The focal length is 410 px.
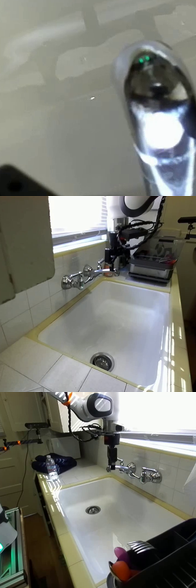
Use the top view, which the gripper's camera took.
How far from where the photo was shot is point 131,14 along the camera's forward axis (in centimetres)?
53.1

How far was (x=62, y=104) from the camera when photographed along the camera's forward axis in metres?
0.560

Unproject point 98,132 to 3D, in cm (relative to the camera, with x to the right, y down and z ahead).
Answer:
(-0.2, 4.5, 57.0)

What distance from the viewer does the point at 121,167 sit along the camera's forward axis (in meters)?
0.586

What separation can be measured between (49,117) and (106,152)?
8.9cm

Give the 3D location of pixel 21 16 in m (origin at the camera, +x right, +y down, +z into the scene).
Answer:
(-0.096, -0.104, 0.517)

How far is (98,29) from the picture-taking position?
0.534m

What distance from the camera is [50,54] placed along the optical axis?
53.7 centimetres

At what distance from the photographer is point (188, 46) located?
1.807ft

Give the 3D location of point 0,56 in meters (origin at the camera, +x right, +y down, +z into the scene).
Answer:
(-0.127, -0.054, 0.531)

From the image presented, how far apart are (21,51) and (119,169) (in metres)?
0.208

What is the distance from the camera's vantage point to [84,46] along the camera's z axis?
53.8 centimetres

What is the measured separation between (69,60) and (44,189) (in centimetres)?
45.7

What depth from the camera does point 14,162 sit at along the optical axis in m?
0.558

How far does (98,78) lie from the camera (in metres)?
0.554
